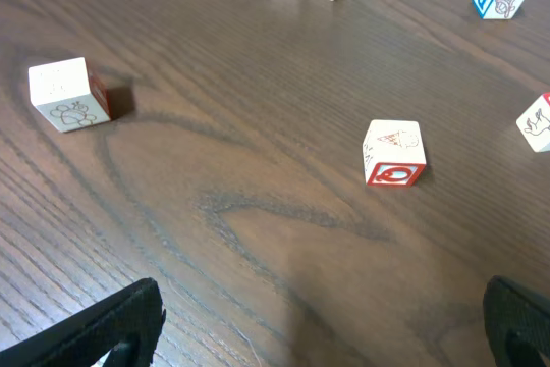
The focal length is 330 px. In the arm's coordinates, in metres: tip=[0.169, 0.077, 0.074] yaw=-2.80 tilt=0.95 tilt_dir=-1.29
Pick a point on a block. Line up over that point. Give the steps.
Block: pixel (68, 95)
Where the gripper would land: (303, 332)
Error right in the image ~ -0.142 m
Error up in the image ~ 0.120 m
Image right, in the arm's axes = (cos(yaw), sin(yaw)) = (cos(-2.80), sin(-2.80)) = (-0.942, -0.335)
Image up, in the arm's axes = (-sin(yaw), cos(yaw)) = (0.335, -0.942)
Move = error right * image right + error up * image up = -0.142 * (-0.942, -0.335) + 0.120 * (0.335, -0.942) = (0.174, -0.065) m
New position = tip + move = (0.169, 0.077) + (0.174, -0.065) = (0.343, 0.012) m
Length of the move = sqrt(0.174**2 + (-0.065)**2) = 0.186 m
Lined up to begin with (within 0.02 m)? 0.186 >= 0.02, so no
